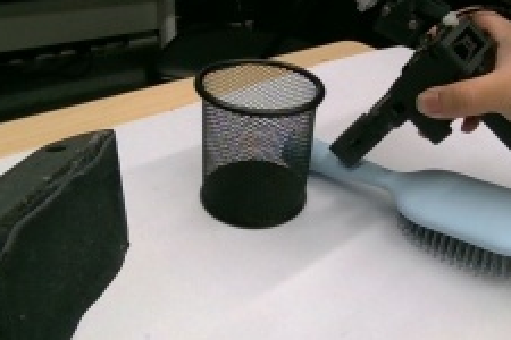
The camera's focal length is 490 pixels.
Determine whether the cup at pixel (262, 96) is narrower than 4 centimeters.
no
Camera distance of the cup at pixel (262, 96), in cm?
Relative to the camera, the cup at pixel (262, 96) sits at a depth of 38.7 centimeters.
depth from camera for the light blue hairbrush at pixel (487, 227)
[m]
Measured from the camera, the light blue hairbrush at pixel (487, 227) is 0.333 meters away.
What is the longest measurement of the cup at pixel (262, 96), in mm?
The true length of the cup at pixel (262, 96), not its pixel size, is 128 millimeters.
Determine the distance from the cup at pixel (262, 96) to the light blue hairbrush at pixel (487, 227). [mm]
Taking depth into account, the cup at pixel (262, 96) and the light blue hairbrush at pixel (487, 227) are 193 millimeters apart.
